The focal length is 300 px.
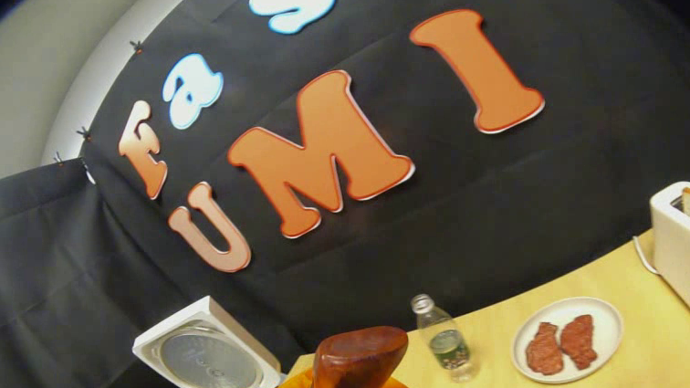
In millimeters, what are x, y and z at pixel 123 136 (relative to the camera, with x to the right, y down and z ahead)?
(-747, -261, 778)

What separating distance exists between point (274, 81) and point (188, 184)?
40.2 cm

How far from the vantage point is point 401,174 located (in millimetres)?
567

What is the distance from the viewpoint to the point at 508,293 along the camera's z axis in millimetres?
559

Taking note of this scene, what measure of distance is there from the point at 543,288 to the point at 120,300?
4.199 ft

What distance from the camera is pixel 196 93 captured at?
2.136 feet

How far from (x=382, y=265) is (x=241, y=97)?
1.796 ft

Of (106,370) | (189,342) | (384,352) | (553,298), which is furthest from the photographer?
(106,370)

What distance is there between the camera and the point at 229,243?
0.754 metres

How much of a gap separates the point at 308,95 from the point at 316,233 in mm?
346

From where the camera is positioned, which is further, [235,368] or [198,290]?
[198,290]

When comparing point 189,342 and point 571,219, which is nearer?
point 189,342

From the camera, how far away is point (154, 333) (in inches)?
13.70

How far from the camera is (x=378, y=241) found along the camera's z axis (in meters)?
0.623

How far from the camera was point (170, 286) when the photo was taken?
883 mm

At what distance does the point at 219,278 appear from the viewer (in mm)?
806

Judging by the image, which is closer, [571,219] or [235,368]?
[235,368]

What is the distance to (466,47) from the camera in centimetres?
46.2

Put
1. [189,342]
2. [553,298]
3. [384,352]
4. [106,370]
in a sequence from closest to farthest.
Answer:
[384,352] < [189,342] < [553,298] < [106,370]

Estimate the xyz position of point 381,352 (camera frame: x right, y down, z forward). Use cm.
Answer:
(1.1, 5.4, 7.6)

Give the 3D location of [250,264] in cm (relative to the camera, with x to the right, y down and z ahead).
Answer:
(-26.0, 21.3, 74.9)

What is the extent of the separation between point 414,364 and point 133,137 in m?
1.082

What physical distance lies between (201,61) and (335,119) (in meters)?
0.417
